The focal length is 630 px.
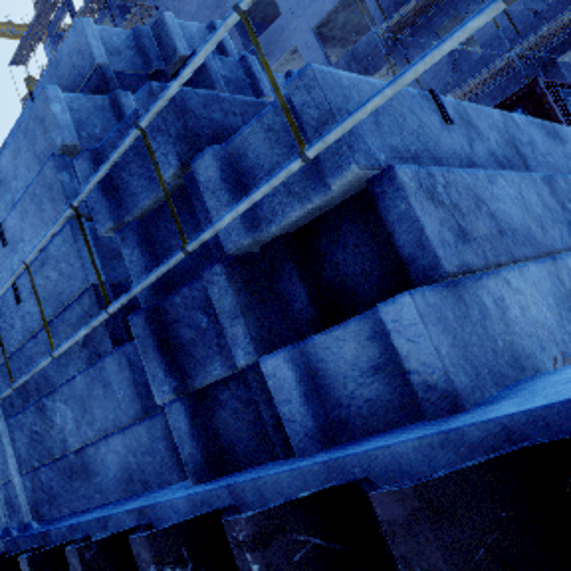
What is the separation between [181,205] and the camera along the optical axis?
250cm

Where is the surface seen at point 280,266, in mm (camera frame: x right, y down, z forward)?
(-32, -72, 2256)

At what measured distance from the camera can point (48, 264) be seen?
11.5 feet

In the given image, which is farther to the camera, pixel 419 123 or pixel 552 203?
pixel 552 203

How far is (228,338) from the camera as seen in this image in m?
2.22

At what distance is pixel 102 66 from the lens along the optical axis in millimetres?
3995

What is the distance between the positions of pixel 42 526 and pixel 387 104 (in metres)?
2.91

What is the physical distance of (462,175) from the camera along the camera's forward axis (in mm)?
2354

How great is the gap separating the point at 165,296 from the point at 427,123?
47.7 inches

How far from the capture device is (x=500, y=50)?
24940 millimetres

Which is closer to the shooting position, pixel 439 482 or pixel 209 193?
pixel 439 482

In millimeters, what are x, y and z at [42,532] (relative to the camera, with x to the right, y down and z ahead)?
(-1230, 1236, 3081)

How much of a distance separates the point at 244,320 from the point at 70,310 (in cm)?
165

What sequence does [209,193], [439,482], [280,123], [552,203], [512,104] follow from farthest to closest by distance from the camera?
1. [512,104]
2. [552,203]
3. [209,193]
4. [280,123]
5. [439,482]

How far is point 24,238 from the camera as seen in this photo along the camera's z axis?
3655 mm

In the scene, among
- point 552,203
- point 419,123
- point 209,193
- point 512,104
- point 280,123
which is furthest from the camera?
point 512,104

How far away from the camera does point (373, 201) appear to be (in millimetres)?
2083

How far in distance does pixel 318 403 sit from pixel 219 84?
2901mm

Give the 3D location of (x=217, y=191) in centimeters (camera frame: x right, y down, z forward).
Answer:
(-25, -34, 222)

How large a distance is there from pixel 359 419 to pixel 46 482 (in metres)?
2.77

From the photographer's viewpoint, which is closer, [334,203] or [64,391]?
[334,203]

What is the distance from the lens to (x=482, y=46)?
25.3 m

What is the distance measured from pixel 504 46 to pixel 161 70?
23479mm
